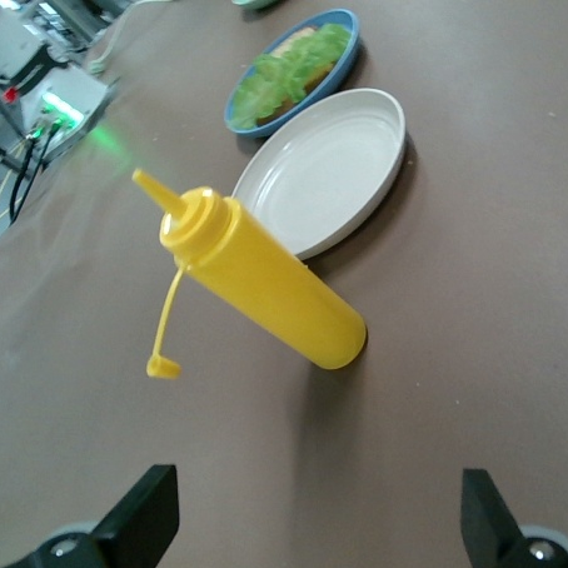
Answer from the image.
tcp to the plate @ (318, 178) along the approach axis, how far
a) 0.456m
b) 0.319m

b) 0.319m

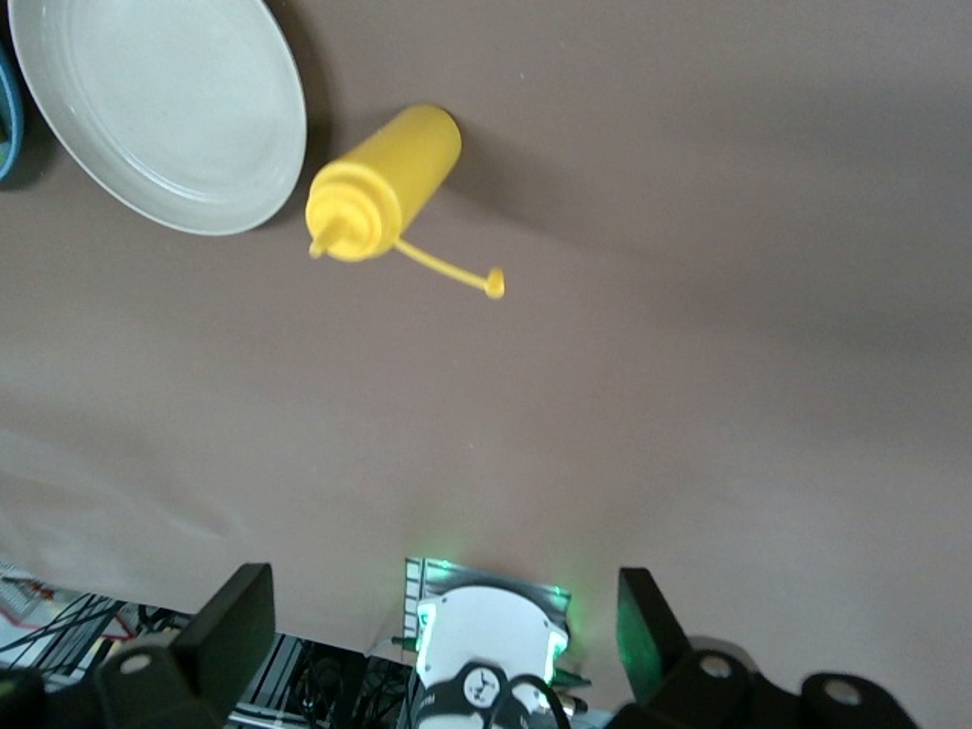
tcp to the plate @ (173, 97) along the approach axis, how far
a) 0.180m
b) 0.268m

b) 0.268m

